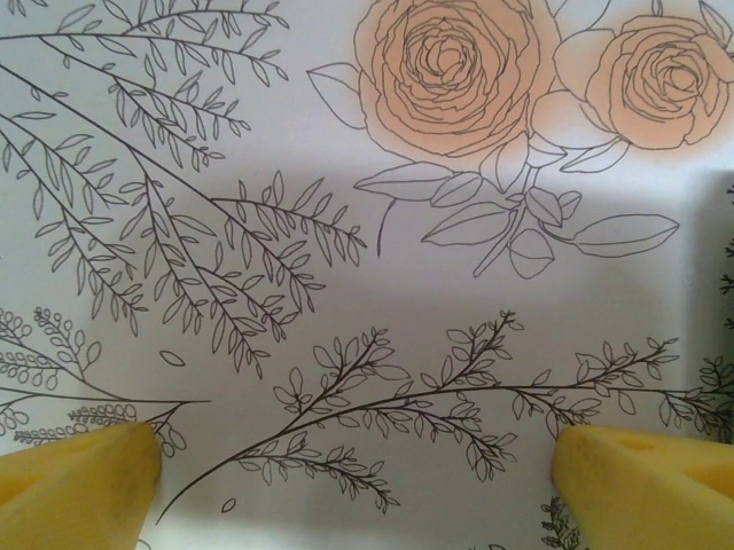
- Pixel (x=459, y=279) — depth?
- around 91 mm
- Of pixel (x=24, y=529) and pixel (x=493, y=188), which one is farther from the camera?
- pixel (x=493, y=188)
- Tell me which of pixel (x=547, y=460) and pixel (x=78, y=460) sits nearer to the lens.
- pixel (x=78, y=460)
- What's the distance from my viewpoint to pixel (x=490, y=269)?
- around 90 mm
- Could you tell me how far apart pixel (x=24, y=529) and pixel (x=78, y=460) really are?
- around 20 mm
- Range to pixel (x=517, y=193)?
- around 89 mm
